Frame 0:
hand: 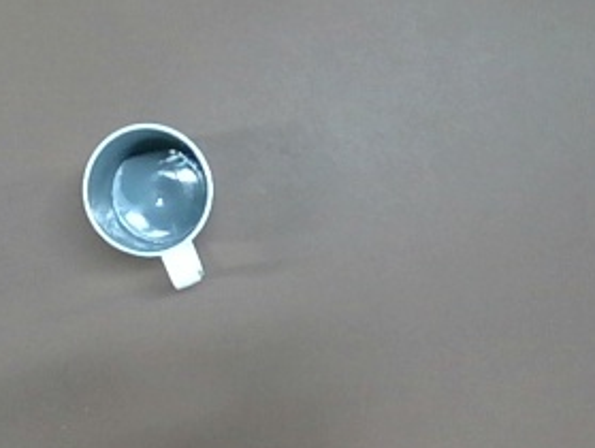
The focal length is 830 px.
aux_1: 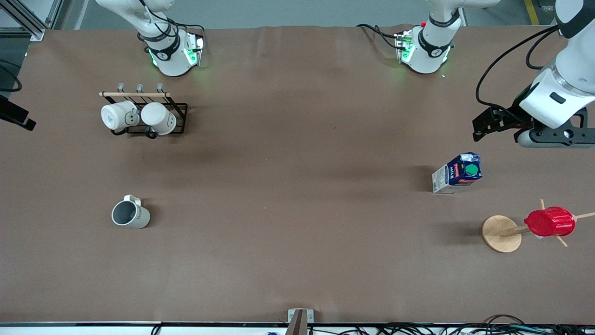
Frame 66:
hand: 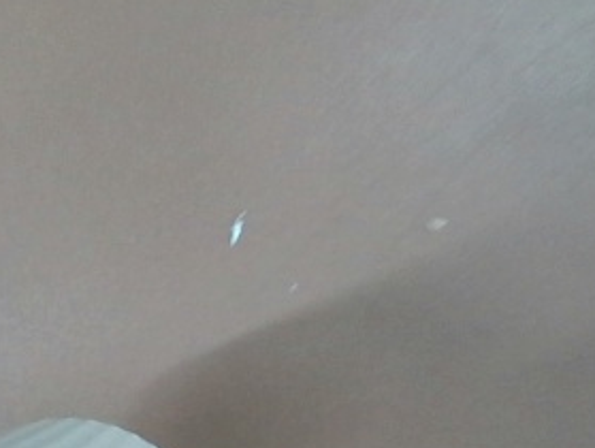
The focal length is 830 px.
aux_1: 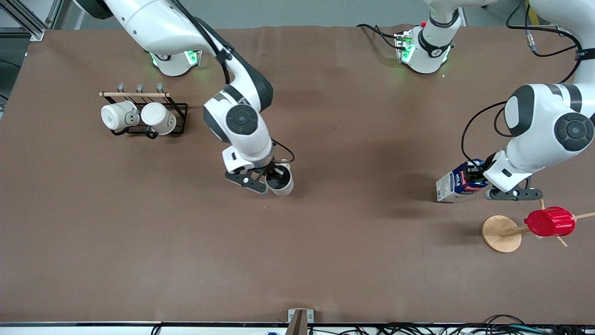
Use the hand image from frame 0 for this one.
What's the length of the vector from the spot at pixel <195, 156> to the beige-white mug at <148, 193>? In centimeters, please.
5.8 cm
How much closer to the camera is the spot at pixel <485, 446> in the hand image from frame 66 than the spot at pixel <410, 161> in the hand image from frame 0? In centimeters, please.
36.6 cm
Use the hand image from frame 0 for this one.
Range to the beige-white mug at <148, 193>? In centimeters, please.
60.1 cm
